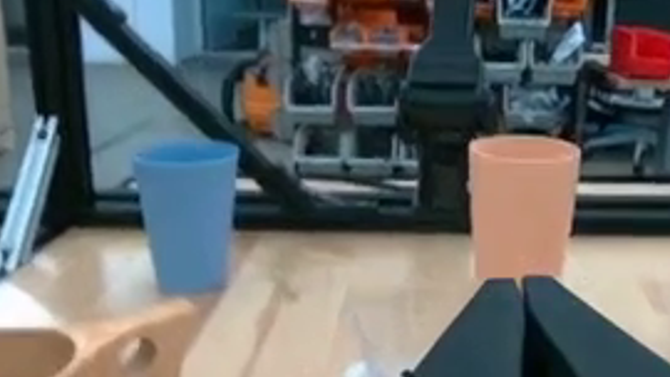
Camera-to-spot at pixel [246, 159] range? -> Roughly 76.1 centimeters.
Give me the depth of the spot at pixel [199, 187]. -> Close to 61.0 centimeters.
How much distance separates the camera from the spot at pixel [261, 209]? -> Roughly 78.3 centimeters from the viewpoint.
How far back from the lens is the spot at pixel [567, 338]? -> The camera is 8.1 centimeters from the spot at pixel [567, 338].
